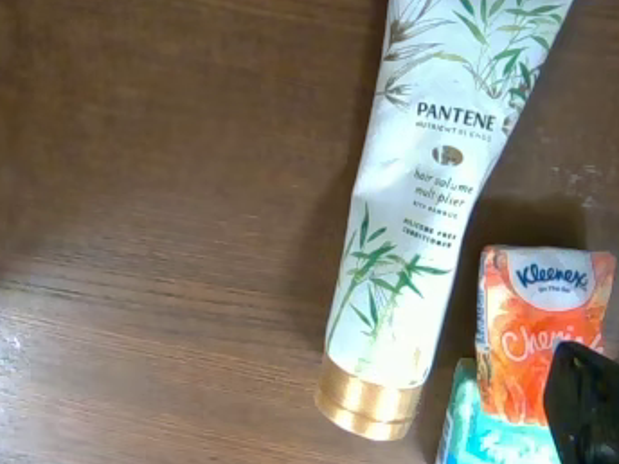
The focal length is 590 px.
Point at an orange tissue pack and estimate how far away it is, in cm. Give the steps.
Position in the image: (546, 285)
Opposite edges: (537, 423), (548, 249)
Span in pixels = √((548 - 537)² + (423 - 249)²) = 174 px
True span ≈ 7.7 cm
Distance = focal length × true span / span in pixels = 590 × 7.7 / 174 = 26.1 cm
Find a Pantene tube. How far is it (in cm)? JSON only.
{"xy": [479, 6], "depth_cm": 23.4}
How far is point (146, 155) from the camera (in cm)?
29.0
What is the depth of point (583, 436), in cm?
8.4
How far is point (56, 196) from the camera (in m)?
0.302
